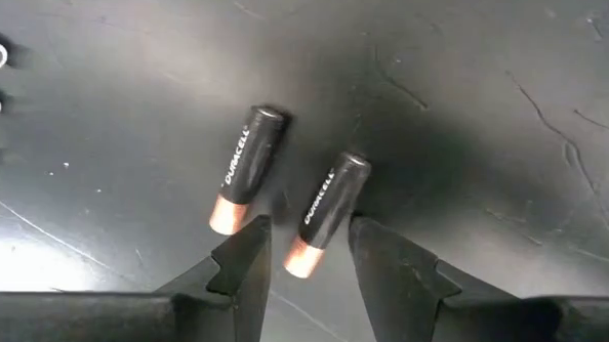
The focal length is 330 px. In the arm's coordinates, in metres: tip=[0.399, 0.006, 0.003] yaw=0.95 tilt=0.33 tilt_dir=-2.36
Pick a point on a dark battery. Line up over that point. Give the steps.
Dark battery: at (325, 212)
Spot straight below the gripper: (315, 231)
Error right in the picture ≈ 0.003 m
Error up in the picture ≈ 0.007 m
Picture right, in the arm's axes = (cos(yaw), sin(yaw)) = (cos(0.95), sin(0.95)) = (0.582, 0.813)
Picture up, in the arm's axes = (-sin(yaw), cos(yaw)) = (-0.813, 0.582)
Move = error right · picture right + error up · picture up = 0.003 · (0.582, 0.813) + 0.007 · (-0.813, 0.582) = (-0.004, 0.007) m
Target = tip + move = (0.399, 0.006) + (-0.004, 0.007) = (0.395, 0.013) m
Distance to move = √((-0.004)² + 0.007²) = 0.008 m
Lined up before moving (within 0.02 m)? 0.008 < 0.02, so yes
